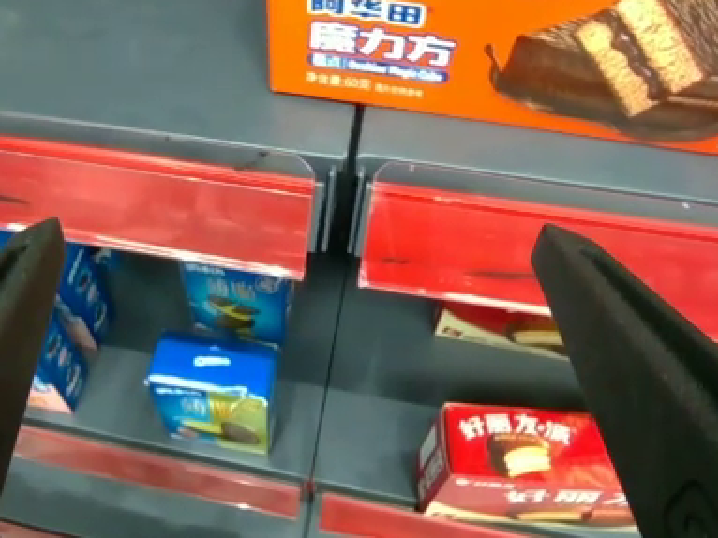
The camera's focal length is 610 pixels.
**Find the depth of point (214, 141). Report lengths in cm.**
22.6 cm

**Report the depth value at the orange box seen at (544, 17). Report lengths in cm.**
20.2 cm

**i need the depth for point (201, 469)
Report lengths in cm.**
54.6 cm

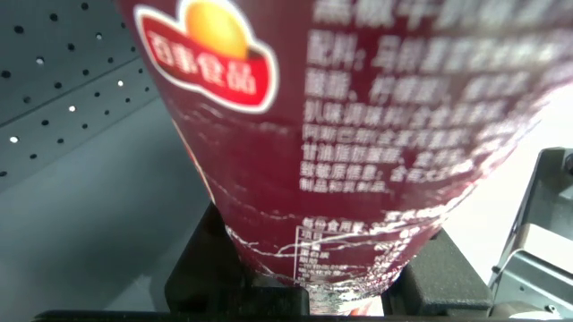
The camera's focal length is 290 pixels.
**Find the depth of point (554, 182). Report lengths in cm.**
48.4 cm

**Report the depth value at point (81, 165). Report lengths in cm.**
29.5 cm

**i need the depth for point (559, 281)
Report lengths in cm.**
38.2 cm

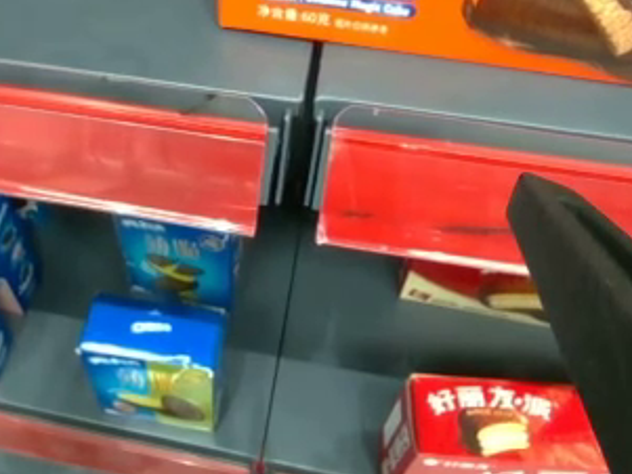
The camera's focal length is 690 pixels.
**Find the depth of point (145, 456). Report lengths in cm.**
55.4 cm

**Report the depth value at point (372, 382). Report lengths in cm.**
60.2 cm

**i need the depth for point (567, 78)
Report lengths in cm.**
23.9 cm

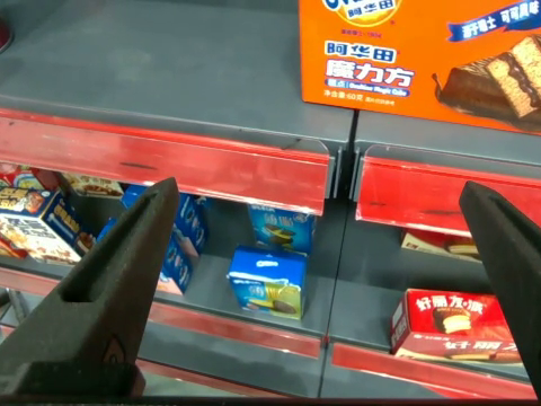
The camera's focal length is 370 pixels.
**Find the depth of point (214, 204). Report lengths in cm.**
67.2 cm

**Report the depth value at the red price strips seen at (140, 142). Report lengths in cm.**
24.6 cm

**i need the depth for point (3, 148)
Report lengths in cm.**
28.1 cm

